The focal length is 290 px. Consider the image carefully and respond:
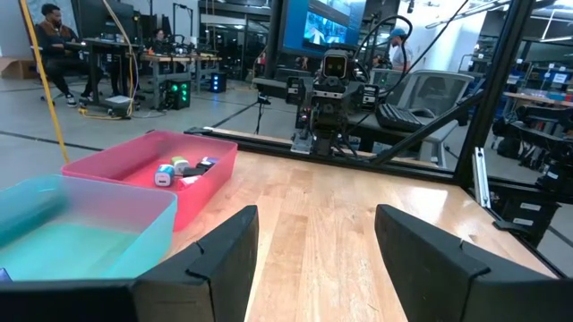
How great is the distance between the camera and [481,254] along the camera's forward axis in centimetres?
6.6

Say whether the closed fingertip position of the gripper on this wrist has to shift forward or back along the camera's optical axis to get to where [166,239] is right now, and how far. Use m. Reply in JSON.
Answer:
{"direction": "forward", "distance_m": 0.255}

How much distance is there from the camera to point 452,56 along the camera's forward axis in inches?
177.44

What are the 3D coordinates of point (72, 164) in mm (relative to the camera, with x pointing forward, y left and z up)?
(419, 315, 1)

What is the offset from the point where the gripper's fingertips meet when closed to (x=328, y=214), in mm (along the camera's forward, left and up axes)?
(409, -60, -69)

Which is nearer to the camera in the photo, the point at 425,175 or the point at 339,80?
the point at 339,80

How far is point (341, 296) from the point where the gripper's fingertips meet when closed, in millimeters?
272

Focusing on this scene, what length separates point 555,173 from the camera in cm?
70.5

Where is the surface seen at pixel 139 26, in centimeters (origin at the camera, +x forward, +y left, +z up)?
(382.0, 198.6, 184.1)

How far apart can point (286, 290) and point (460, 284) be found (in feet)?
1.00

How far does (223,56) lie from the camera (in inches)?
203.43

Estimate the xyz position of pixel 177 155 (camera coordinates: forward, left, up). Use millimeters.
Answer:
(642, 246, 21)

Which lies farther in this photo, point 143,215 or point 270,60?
point 270,60

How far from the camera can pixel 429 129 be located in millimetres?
709

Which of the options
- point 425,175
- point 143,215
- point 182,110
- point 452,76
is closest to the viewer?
point 143,215

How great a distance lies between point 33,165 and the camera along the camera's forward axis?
237.2 cm

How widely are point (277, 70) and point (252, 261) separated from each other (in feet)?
3.99

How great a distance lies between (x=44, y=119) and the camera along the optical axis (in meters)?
3.49

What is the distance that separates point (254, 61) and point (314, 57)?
4.29 meters

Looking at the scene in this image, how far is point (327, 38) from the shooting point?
127.5 centimetres

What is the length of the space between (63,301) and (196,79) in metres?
5.74

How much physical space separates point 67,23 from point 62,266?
14.861ft

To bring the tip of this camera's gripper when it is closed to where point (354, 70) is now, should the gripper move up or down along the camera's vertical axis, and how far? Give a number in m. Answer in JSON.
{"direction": "up", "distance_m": 0.211}

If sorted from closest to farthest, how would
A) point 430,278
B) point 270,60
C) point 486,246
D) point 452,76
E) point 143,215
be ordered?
point 430,278 < point 143,215 < point 486,246 < point 270,60 < point 452,76

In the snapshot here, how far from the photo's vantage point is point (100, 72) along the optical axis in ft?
12.24

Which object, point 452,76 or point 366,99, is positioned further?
point 452,76

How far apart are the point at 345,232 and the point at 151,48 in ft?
14.33
